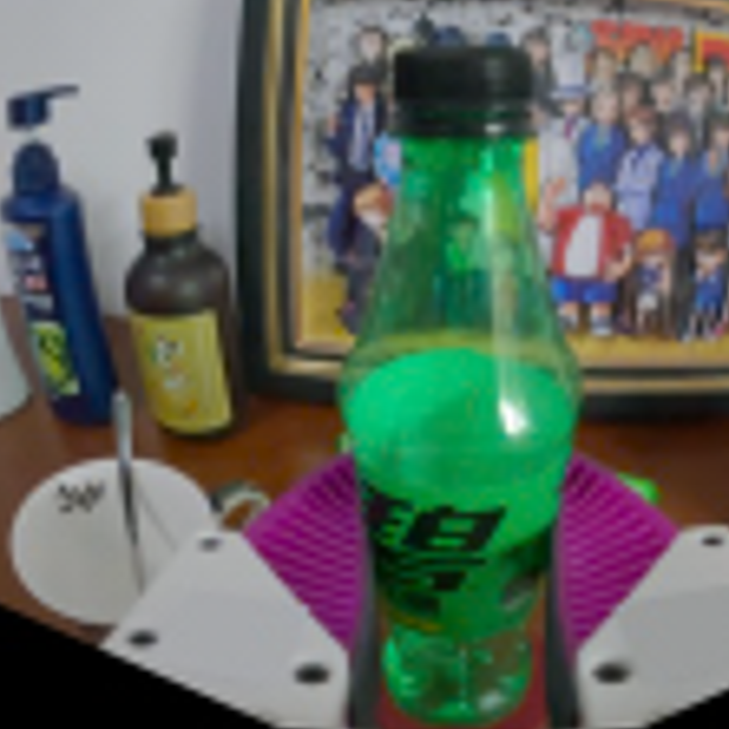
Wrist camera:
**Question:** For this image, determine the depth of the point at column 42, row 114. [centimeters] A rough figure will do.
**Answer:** 31 centimeters or so.

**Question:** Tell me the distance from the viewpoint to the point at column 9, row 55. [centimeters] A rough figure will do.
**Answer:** Roughly 45 centimeters.

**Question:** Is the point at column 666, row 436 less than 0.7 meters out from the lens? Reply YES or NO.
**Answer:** YES

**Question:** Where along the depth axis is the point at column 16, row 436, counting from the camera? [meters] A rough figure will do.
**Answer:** Approximately 0.39 meters.

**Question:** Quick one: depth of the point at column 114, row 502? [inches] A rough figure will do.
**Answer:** Depth: 10 inches.

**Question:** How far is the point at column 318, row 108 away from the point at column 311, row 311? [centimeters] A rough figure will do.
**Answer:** Straight line: 15 centimeters.

